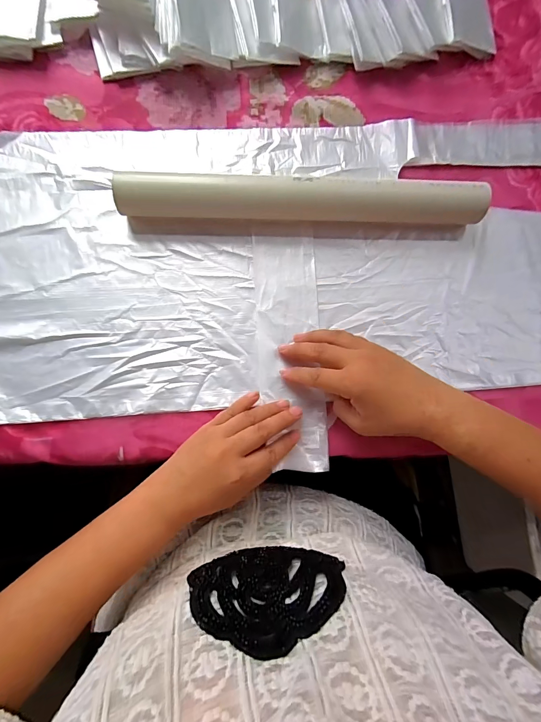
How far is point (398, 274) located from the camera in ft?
1.193

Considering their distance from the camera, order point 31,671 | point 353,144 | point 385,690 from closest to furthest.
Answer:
point 385,690 → point 31,671 → point 353,144

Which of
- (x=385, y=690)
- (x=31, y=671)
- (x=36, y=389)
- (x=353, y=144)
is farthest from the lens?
(x=353, y=144)

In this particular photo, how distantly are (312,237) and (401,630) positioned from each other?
0.325 m

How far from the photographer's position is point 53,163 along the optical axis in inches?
13.75

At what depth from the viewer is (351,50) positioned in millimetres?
368

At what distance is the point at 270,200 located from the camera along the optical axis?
0.336 metres

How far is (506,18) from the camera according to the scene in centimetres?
39.7

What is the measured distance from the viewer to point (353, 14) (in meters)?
0.366

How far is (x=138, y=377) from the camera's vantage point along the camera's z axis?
33.7 centimetres

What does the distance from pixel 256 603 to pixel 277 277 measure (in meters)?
0.271

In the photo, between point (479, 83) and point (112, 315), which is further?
point (479, 83)

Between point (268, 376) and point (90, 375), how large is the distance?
170 mm

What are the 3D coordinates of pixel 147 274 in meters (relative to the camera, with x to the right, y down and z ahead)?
(-0.122, -0.086, 0.347)

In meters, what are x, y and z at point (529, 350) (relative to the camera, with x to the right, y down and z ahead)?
(0.264, -0.011, 0.355)

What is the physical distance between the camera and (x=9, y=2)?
0.343 m

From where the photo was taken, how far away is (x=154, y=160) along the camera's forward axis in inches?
14.18

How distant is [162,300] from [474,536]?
96.2cm

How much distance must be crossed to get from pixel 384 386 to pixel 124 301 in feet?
0.837

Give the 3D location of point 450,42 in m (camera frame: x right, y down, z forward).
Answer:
(0.194, -0.343, 0.375)

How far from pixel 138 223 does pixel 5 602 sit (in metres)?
0.326

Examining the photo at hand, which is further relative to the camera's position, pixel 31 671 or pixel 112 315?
pixel 112 315

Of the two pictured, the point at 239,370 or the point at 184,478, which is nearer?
the point at 184,478
